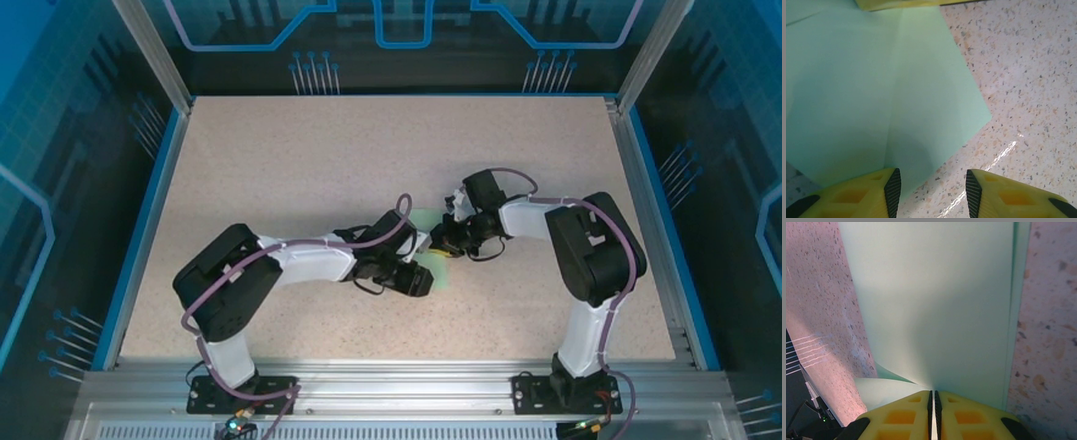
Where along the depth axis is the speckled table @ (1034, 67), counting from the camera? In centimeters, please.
about 13.7cm
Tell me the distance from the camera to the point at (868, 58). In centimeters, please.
about 8.4cm
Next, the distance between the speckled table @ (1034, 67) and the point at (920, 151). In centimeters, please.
about 10.6cm
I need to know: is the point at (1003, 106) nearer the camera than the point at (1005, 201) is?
no
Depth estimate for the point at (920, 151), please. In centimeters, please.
about 10.0cm
